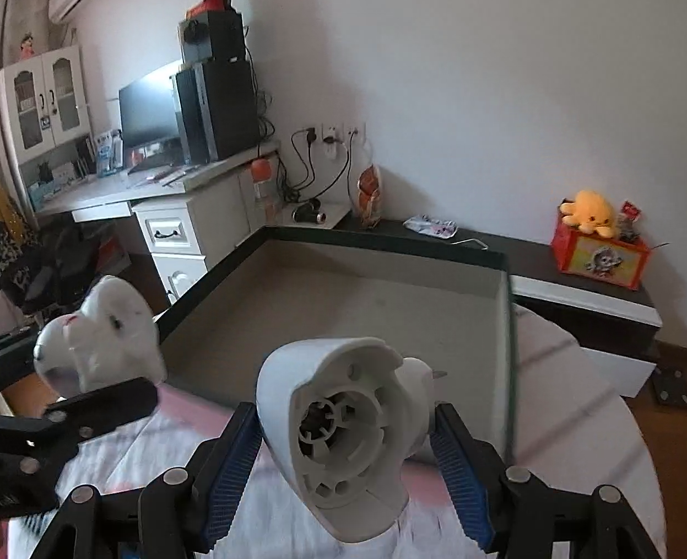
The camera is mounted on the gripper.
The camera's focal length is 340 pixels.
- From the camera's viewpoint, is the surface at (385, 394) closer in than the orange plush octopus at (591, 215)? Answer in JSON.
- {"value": true}
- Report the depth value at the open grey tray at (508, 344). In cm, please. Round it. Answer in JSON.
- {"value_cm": 23}
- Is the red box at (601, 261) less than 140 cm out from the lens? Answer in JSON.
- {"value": true}
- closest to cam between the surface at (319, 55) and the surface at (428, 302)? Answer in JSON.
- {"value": "surface at (428, 302)"}
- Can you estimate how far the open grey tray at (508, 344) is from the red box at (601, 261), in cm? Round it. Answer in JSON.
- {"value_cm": 95}
